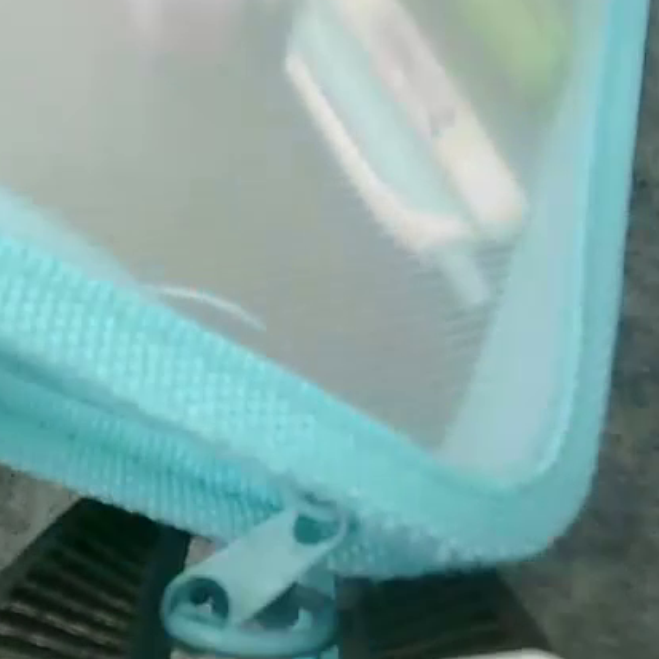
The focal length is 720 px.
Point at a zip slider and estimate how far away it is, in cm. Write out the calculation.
Position in the image: (244, 603)
Edge pixels: (244, 658), (259, 525)
Size in pixels = √((259 - 244)² + (658 - 525)²) = 134 px
Physical size ≈ 1.6 cm
Depth = focal length × physical size / size in pixels = 720 × 1.6 / 134 = 8.6 cm
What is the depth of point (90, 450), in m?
0.09
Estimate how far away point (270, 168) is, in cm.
17.0
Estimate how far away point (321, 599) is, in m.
0.09
